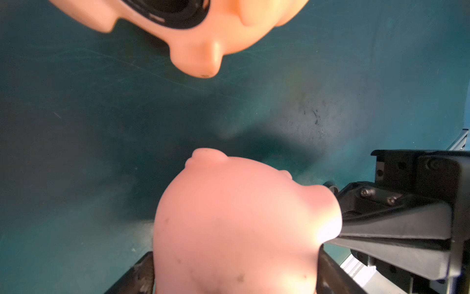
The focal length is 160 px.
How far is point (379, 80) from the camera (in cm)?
22.3
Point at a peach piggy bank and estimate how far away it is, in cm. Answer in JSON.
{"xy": [243, 226], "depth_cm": 7.4}
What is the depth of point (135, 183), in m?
0.12
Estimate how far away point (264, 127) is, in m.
0.16
